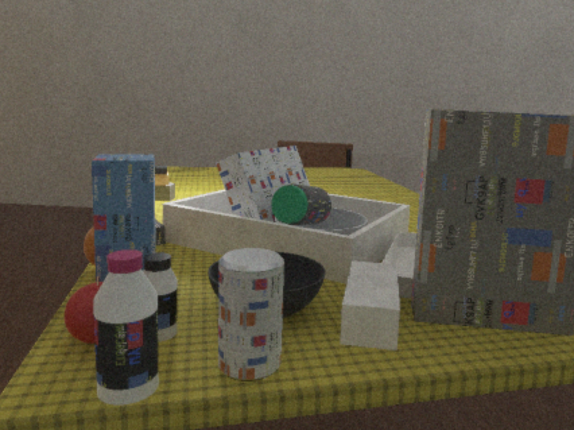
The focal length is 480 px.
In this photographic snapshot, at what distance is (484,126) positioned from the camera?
557mm

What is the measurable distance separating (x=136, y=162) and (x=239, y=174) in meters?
0.307

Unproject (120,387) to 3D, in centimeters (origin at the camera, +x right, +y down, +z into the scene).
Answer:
(-15.0, 15.6, 45.9)

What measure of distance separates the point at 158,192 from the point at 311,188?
0.562 metres

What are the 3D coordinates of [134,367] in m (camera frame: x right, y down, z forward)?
(-0.139, 0.138, 0.458)

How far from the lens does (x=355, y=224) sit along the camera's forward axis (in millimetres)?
937

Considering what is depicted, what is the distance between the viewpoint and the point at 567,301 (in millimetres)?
587

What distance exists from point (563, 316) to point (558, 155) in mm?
206

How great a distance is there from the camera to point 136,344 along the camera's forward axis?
454 mm

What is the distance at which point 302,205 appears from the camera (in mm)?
835

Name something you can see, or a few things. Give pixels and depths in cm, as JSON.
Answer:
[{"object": "jar", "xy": [301, 205], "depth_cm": 83.6}, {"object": "can", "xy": [249, 313], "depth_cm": 47.7}, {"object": "box", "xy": [504, 219], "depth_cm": 57.8}]

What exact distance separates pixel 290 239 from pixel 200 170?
3.685ft

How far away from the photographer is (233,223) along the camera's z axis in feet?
2.796

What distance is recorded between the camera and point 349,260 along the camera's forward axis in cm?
74.5

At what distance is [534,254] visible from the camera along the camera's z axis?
58.1 cm

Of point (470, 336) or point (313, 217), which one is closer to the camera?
point (470, 336)
